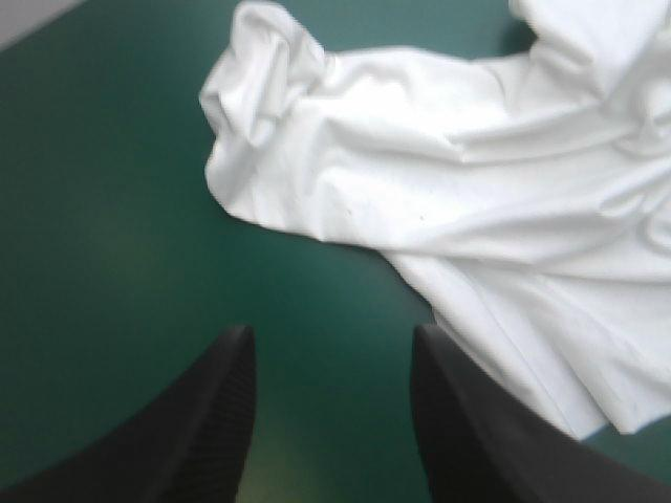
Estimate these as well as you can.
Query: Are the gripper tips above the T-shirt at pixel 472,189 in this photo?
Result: no
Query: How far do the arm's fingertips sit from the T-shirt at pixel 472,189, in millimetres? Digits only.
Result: 280
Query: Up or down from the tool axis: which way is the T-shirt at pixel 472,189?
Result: down
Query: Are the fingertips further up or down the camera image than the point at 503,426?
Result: up
